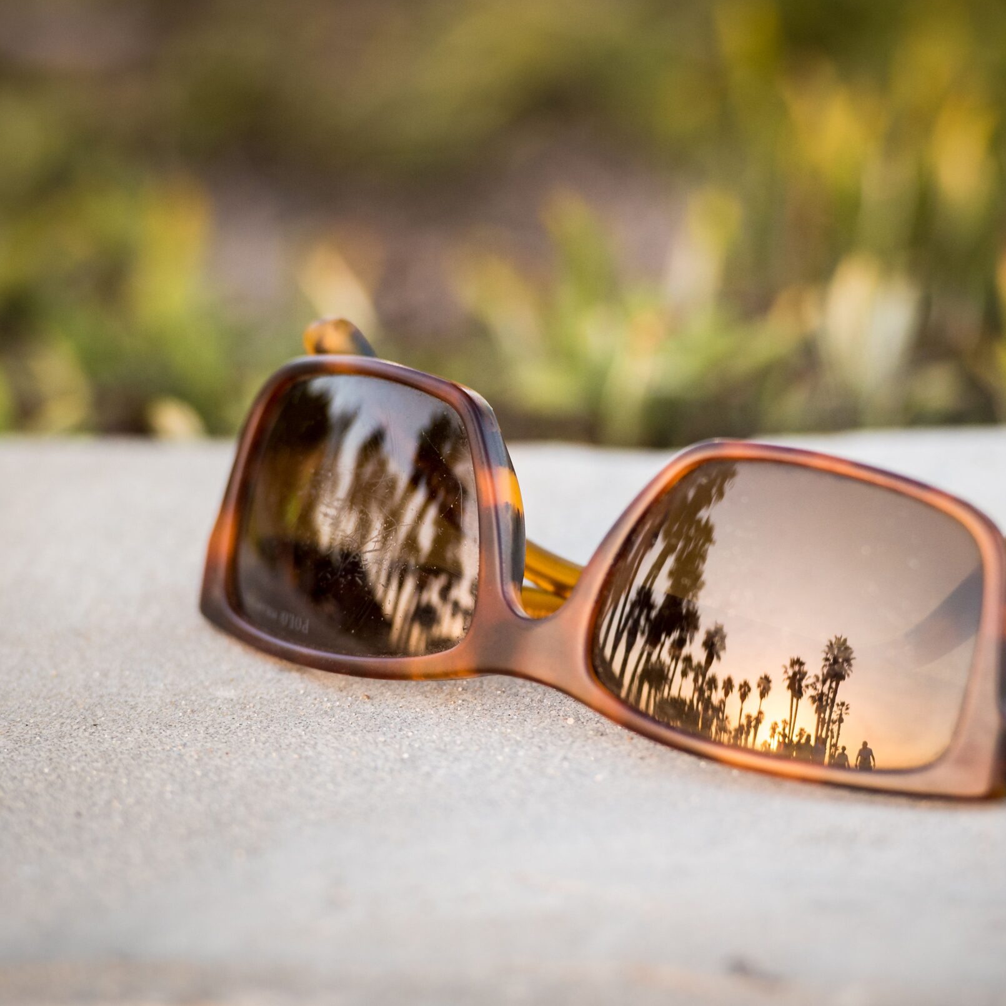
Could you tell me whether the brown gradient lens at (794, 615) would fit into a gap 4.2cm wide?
nope
